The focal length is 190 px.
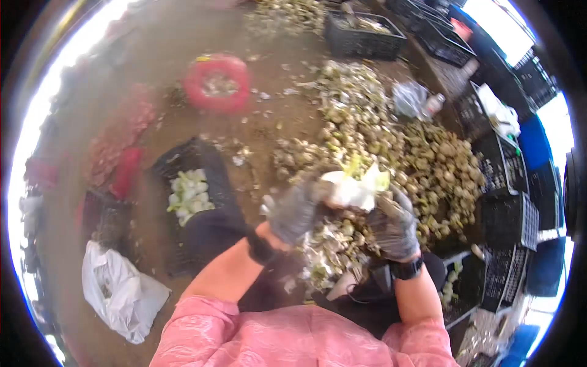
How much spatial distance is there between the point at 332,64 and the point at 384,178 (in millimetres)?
830

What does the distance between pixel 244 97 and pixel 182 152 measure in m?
0.41

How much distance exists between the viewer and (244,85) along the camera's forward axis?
31.31 inches

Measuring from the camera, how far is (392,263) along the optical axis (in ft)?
0.83

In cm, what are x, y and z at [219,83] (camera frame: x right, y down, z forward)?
(-36.3, -54.7, 77.5)

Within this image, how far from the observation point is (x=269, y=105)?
805 millimetres

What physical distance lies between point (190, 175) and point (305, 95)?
0.62 meters

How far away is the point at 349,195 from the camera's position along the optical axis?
0.25 meters

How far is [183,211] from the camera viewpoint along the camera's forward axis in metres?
0.61

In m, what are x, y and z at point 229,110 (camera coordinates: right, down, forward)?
(-0.299, -0.396, 0.799)

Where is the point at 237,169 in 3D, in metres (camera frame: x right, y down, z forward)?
(-0.225, -0.099, 0.745)

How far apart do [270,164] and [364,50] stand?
0.87m

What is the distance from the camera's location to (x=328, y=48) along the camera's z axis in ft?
2.74

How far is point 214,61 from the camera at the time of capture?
770 mm

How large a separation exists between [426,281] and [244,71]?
1.05 metres

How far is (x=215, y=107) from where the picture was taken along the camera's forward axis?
31.28 inches

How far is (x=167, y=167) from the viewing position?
600 millimetres

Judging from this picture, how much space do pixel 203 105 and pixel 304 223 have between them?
2.780 ft
